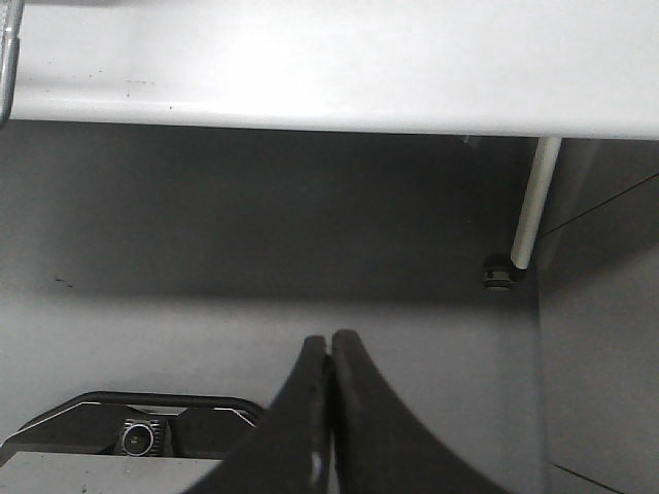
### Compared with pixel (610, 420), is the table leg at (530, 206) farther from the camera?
yes

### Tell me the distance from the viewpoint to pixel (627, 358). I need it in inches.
Looks like 26.9 in.

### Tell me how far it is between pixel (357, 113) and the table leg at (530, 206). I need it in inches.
It's about 26.5 in.

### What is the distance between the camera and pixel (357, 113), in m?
0.374 m from the camera.

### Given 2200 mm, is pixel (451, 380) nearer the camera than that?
yes

